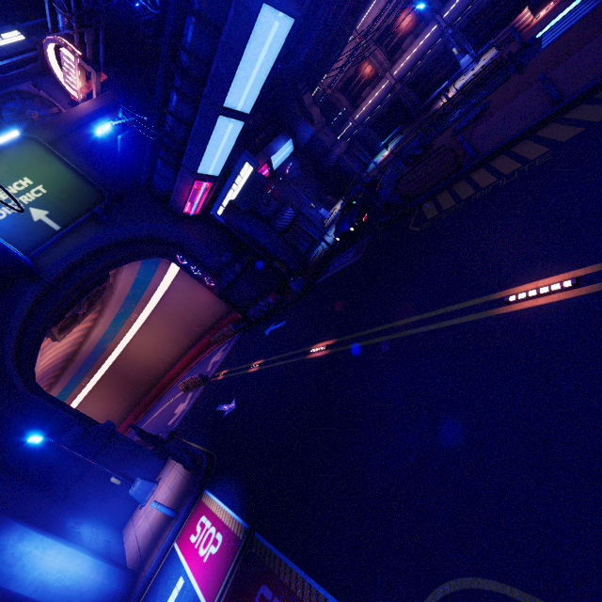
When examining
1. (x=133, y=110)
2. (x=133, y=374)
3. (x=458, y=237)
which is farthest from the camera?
(x=133, y=374)

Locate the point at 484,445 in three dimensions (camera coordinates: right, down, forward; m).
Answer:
(2.92, 2.30, 4.79)

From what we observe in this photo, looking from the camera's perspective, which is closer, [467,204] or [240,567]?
[240,567]

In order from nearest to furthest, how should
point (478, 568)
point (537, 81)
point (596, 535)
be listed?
point (596, 535), point (478, 568), point (537, 81)

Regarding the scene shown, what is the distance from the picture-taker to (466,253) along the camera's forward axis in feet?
28.1

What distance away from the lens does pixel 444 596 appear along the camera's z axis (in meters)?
3.94

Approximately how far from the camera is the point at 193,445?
53.3ft

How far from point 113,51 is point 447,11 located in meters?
27.0

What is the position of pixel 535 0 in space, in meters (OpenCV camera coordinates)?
(16.02, -20.51, 20.55)

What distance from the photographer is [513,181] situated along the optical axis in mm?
9133

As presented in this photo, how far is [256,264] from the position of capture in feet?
79.0

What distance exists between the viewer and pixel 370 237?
640 inches

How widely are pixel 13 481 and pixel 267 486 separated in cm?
1337

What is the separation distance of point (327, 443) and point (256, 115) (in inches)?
1161

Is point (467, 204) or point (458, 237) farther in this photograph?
point (467, 204)

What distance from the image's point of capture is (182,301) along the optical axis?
106ft

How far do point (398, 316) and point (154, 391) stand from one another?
42036 mm

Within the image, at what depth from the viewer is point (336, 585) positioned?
515 centimetres

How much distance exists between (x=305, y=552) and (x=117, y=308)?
33.8 metres

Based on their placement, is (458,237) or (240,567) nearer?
(240,567)

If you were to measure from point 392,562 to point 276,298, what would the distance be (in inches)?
698

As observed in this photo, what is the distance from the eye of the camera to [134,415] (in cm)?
4347

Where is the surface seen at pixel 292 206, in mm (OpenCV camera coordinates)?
(-887, -9383, 29875)
